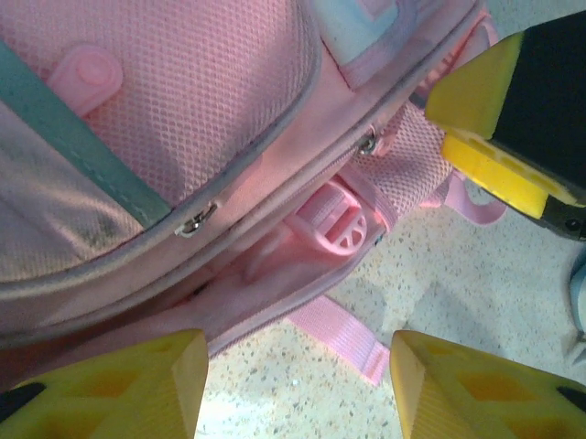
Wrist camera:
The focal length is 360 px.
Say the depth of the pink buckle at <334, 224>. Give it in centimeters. around 16.8 cm
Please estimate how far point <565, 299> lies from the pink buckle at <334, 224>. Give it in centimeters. around 37.4 cm
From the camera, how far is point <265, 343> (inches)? around 8.0 in
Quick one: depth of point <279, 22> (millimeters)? around 120 mm
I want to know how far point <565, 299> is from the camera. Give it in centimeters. around 39.4 cm
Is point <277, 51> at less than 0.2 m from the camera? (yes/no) yes
